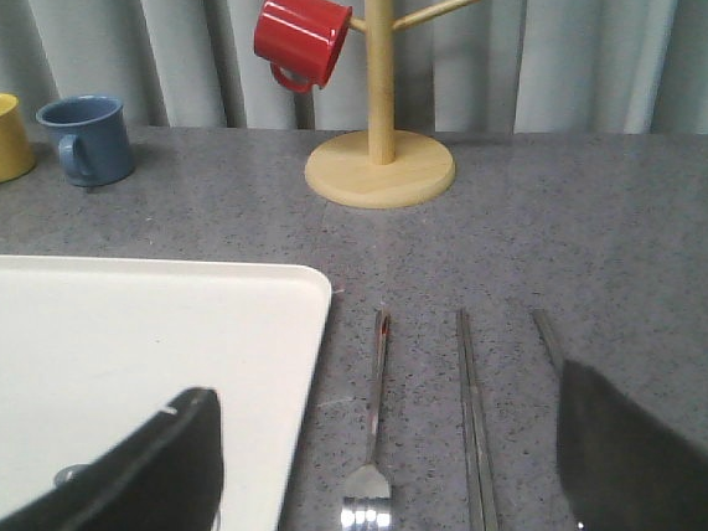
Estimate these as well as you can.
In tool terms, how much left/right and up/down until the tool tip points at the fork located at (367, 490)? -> Left: 1 cm, then down: 15 cm.
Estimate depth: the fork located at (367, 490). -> 32 cm.
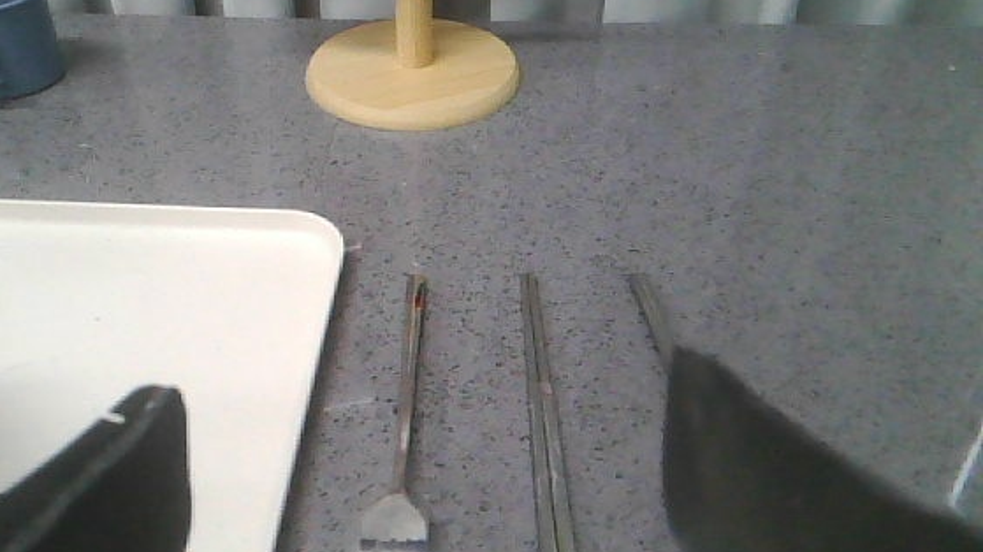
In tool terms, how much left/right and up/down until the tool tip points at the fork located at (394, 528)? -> Left: 1 cm, then down: 15 cm.
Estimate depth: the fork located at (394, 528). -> 32 cm.
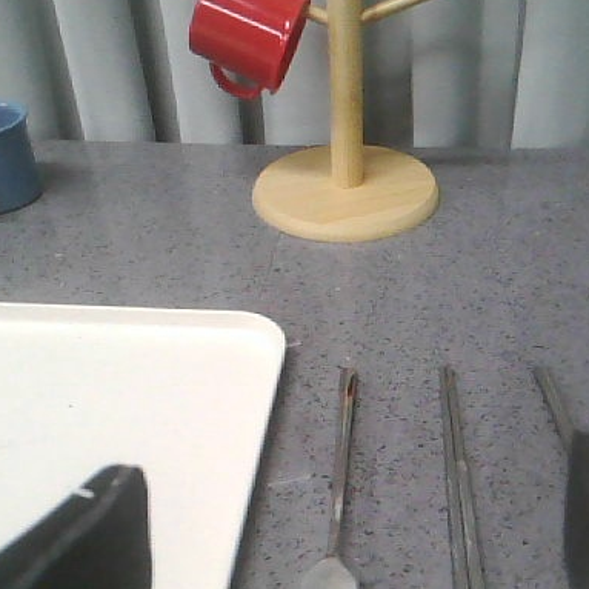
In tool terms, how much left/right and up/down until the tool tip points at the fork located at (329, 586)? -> Left: 1 cm, then down: 15 cm.
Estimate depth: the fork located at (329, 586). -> 32 cm.
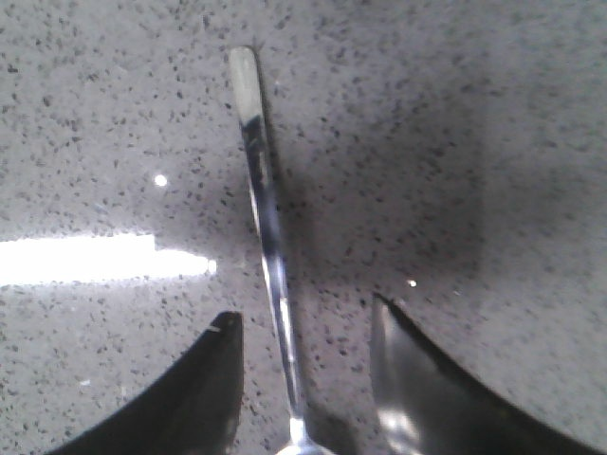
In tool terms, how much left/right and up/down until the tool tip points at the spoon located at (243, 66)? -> Left: 2 cm, then up: 6 cm.
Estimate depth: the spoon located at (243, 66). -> 16 cm.
